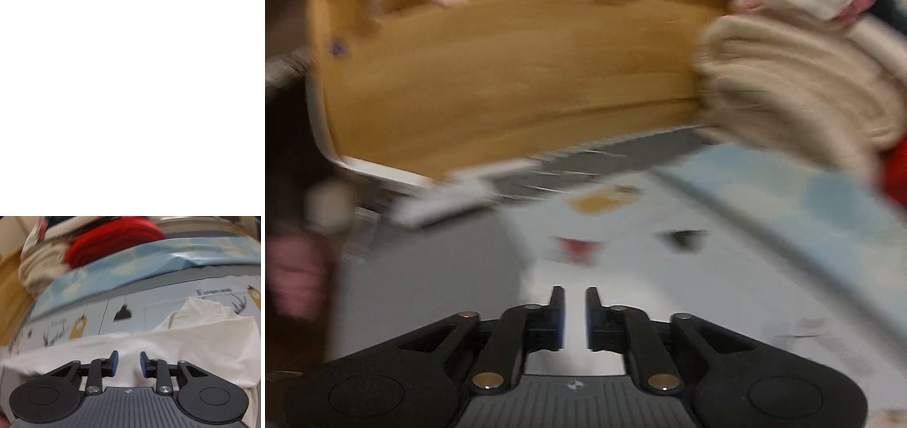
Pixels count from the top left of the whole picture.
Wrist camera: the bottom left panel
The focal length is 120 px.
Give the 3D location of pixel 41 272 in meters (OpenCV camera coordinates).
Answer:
(-0.629, -0.378, 0.652)

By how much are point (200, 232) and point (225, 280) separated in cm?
72.1

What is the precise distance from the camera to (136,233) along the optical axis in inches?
18.70

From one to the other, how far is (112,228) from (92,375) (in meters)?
0.651

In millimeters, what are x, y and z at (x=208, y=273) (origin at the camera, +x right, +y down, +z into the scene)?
(281, -187, 339)

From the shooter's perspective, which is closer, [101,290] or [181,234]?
[101,290]

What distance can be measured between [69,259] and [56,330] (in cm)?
44.5

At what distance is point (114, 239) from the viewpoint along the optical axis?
0.504 meters

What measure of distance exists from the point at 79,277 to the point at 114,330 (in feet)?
1.571

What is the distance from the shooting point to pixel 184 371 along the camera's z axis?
0.074 m

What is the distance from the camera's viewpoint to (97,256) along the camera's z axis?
589 mm

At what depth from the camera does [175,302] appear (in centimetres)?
31.3

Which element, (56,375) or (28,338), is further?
(28,338)

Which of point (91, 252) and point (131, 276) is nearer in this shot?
point (131, 276)

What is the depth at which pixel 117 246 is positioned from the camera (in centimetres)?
53.7

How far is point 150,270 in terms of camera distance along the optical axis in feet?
1.448

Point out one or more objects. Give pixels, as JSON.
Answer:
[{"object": "small white garment", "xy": [187, 346]}]

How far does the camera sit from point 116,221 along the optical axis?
488 millimetres
